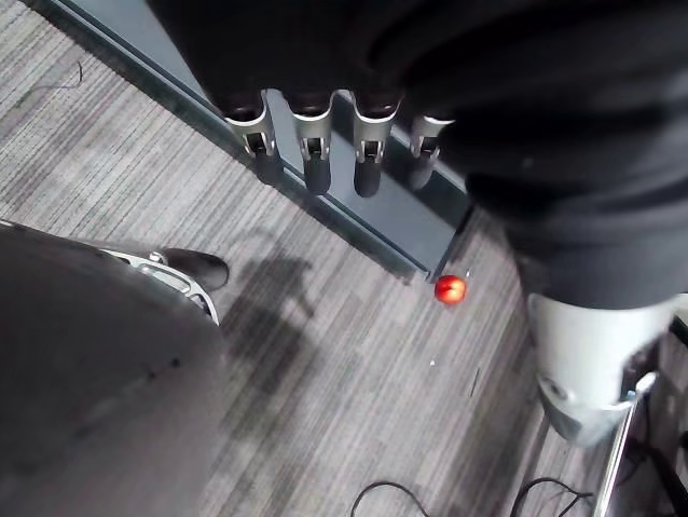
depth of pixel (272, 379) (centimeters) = 59.6
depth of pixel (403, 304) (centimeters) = 68.6
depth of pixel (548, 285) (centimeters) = 8.1
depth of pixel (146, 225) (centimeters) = 54.9
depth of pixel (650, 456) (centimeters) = 82.0
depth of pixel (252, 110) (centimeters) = 10.9
